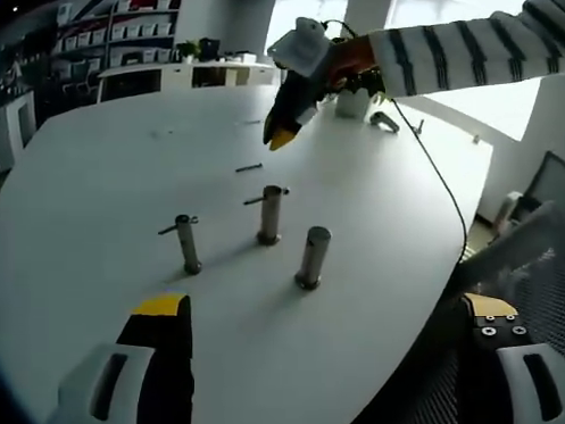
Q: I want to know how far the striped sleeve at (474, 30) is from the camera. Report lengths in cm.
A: 16.2 cm.
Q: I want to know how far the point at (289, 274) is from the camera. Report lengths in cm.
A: 23.9 cm.
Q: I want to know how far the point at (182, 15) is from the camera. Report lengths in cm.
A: 339.6 cm.
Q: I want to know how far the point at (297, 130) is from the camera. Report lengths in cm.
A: 34.4 cm.
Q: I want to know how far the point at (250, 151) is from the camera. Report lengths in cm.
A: 46.1 cm.
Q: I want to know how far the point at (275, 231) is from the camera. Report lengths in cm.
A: 26.5 cm.
